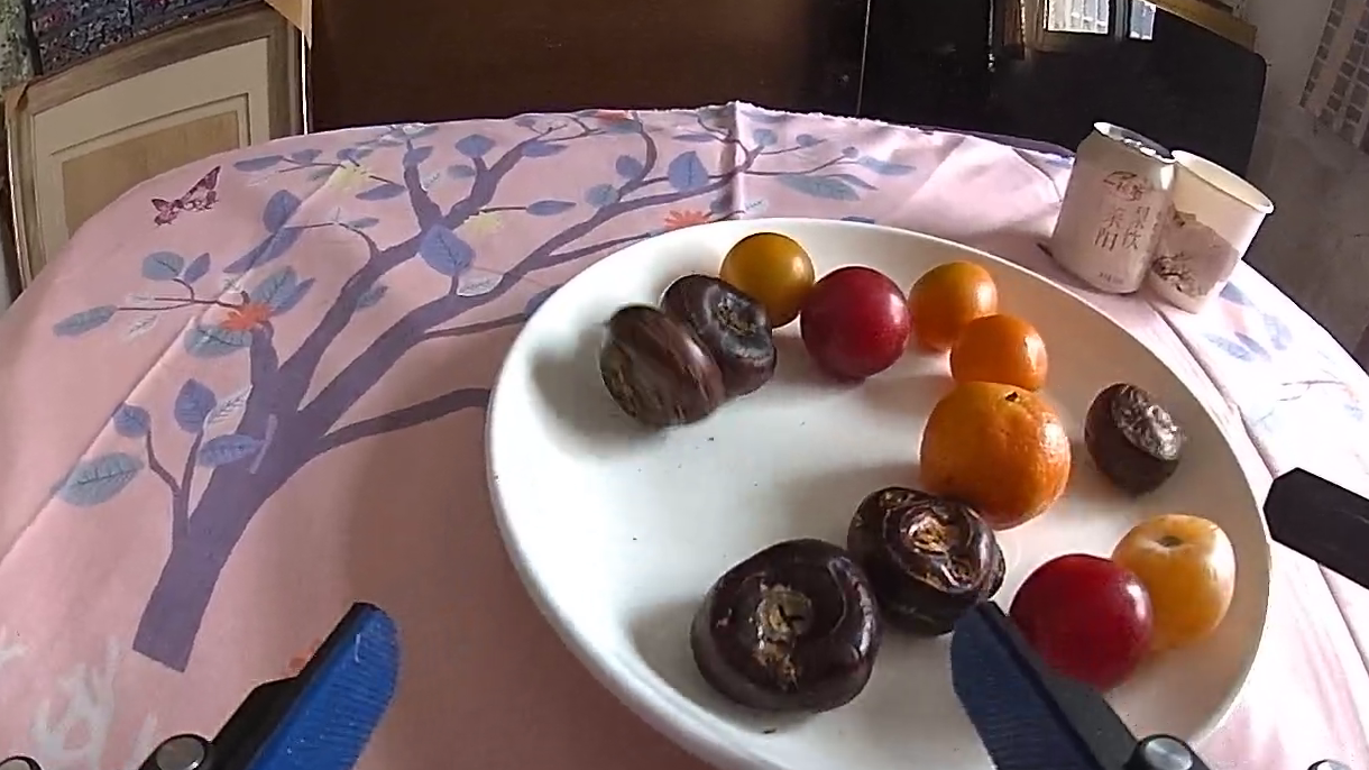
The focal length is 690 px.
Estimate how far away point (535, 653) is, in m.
0.167
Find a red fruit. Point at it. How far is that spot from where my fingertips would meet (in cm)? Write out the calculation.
Where the fingertips would meet: at (671, 600), depth ≈ 13.1 cm
Red fruit: at (853, 318), depth ≈ 23.4 cm
Forward = object depth - fingertip depth = 23.4 - 13.1 = 10.3 cm
Right of the fingertips ≈ 6.3 cm
Down from the fingertips ≈ -7.1 cm
Distance = √(forward² + right² + down²) = √(10.3² + 6.3² + (-7.1)²) = 14.0 cm
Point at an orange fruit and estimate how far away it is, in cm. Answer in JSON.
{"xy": [991, 445], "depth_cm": 17.7}
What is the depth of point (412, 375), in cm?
24.6
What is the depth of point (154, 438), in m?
0.212
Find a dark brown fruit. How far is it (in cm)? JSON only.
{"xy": [784, 632], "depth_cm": 14.5}
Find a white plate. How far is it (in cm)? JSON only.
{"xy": [623, 521], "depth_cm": 19.4}
